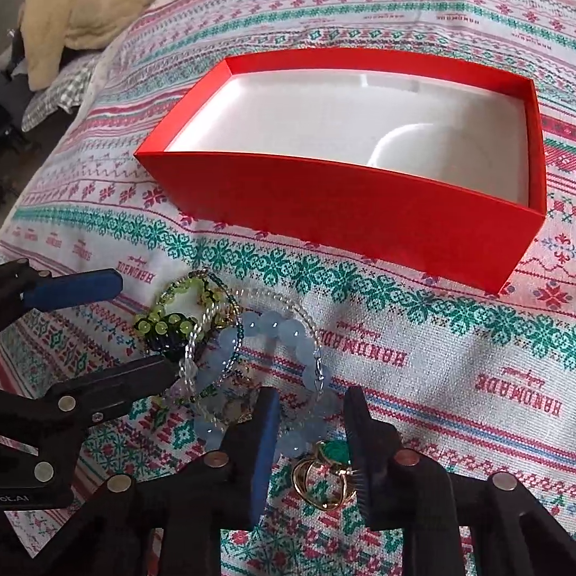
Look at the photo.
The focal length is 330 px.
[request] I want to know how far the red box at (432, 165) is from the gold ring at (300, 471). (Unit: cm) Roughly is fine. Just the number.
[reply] 14
